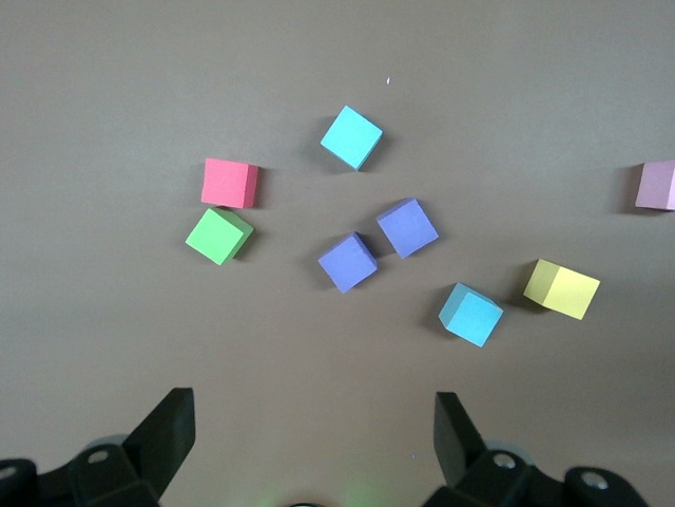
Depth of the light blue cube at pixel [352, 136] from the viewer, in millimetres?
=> 536 millimetres
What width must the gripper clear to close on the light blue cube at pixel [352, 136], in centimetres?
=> 6.1 centimetres
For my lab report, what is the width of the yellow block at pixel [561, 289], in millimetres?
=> 57 millimetres
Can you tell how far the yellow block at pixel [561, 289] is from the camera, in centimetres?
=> 55.6 centimetres
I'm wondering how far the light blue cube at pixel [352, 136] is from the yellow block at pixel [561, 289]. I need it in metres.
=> 0.351 metres
